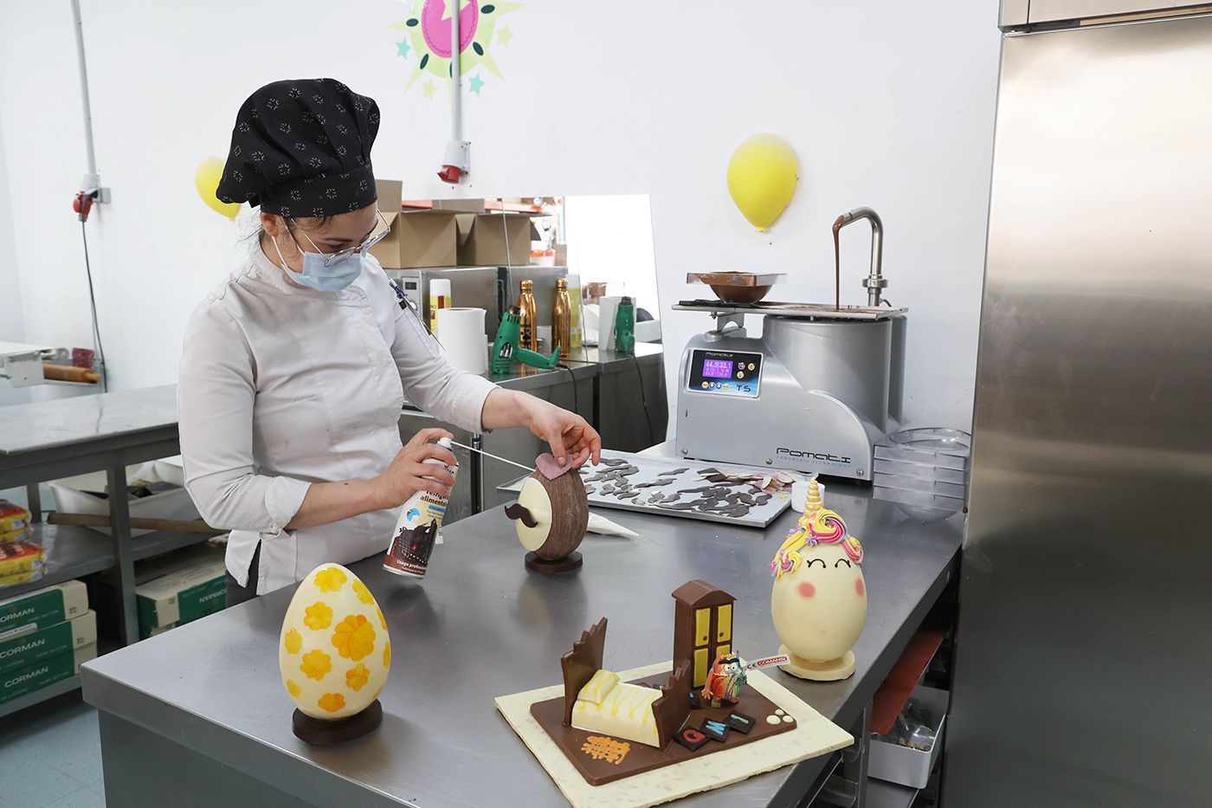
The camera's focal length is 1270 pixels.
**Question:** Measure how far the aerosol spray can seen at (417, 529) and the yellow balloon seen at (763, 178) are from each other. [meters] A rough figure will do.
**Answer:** 1.3m

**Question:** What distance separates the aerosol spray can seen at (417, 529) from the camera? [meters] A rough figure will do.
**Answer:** 1.9m

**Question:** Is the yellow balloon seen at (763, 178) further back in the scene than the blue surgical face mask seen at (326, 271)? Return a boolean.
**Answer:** True

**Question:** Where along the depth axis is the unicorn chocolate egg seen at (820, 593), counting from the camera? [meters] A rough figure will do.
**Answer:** 1.6m

